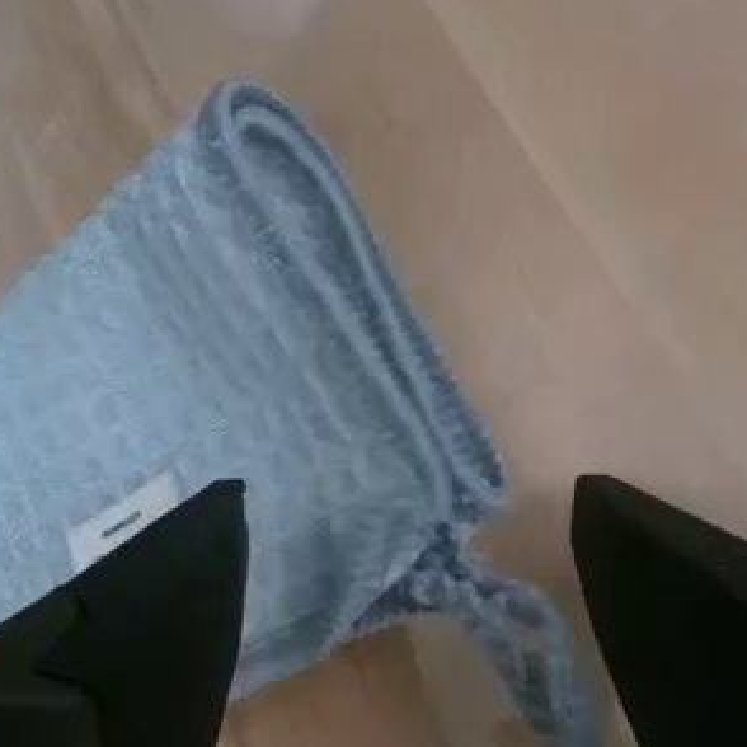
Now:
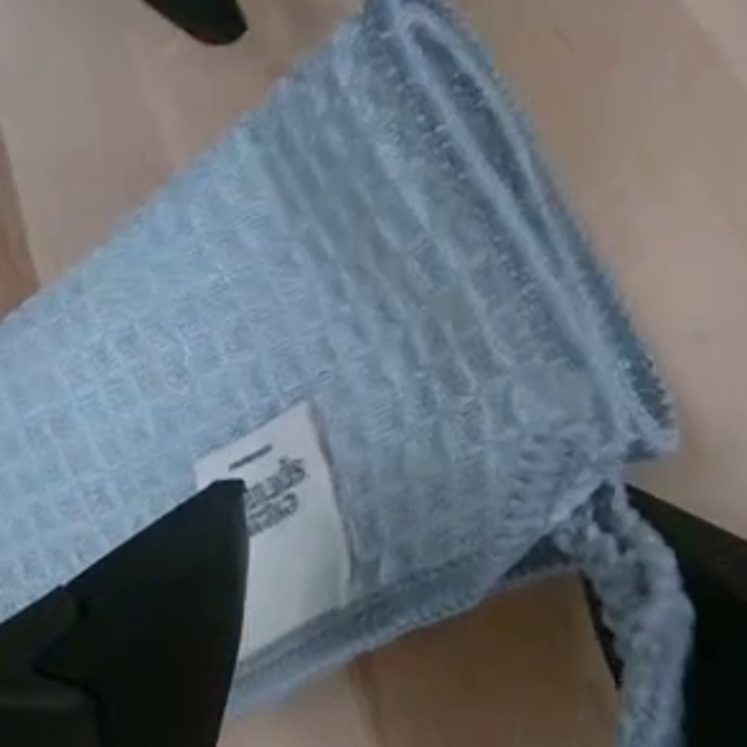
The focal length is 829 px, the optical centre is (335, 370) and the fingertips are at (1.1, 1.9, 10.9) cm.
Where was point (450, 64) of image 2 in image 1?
[290, 157]
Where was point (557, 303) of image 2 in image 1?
[382, 384]
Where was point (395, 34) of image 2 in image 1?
[223, 143]
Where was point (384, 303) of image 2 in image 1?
[235, 382]
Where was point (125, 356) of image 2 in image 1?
[1, 431]
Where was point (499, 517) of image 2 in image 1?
[343, 577]
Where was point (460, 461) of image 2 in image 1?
[309, 526]
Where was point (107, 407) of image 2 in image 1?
out of view
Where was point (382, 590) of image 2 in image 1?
[245, 646]
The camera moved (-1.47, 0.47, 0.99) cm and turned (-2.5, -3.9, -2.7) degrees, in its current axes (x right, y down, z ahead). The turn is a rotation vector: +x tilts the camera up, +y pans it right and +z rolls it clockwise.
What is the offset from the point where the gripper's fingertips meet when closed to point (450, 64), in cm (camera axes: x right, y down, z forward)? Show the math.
In image 1: (290, 157)
Lens distortion: small
With the camera's turn undone = (290, 157) rotated by (2.5, 3.9, 2.7) degrees = (357, 118)
Shift in x = 357 − 450 = -93 px
Pixels from centre = 357 − 335 = 22 px
Depth = (focal length × move right − pixels from centre × move ahead) / shift = (829 × (-1.47) − 22 × 0.99) / (-93) = (-1218.63 − 21.78) / (-93) = -1240.41 / (-93) = 13.3 cm
Right of the camera = (x − centre x) × depth / focal length = (450 − 335) × 13.3 / 829 = 1.8 cm
Down from the camera = (y − centre y) × depth / focal length = (64 − 370) × 13.3 / 829 = -4.9 cm
Offset = (right, down, depth) − fingertips = (1.8, -4.9, 13.3) − (1.1, 1.9, 10.9) = (0.7, -6.8, 2.4) cm
Would closing now pinch that exact spot? no
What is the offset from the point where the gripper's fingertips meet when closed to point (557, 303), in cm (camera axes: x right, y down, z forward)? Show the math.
In image 1: (382, 384)
Lens distortion: small
With the camera's turn undone = (382, 384) rotated by (2.5, 3.9, 2.7) degrees = (439, 351)
Shift in x = 439 − 557 = -118 px
Pixels from centre = 439 − 335 = 104 px
Depth = (focal length × move right − pixels from centre × move ahead) / shift = (829 × (-1.47) − 104 × 0.99) / (-118) = (-1218.63 − 102.96) / (-118) = -1321.59 / (-118) = 11.2 cm
Right of the camera = (x − centre x) × depth / focal length = (557 − 335) × 11.2 / 829 = 3.0 cm
Down from the camera = (y − centre y) × depth / focal length = (303 − 370) × 11.2 / 829 = -0.9 cm
Offset = (right, down, depth) − fingertips = (3.0, -0.9, 11.2) − (1.1, 1.9, 10.9) = (1.9, -2.8, 0.3) cm
Would closing now pinch that exact spot? no
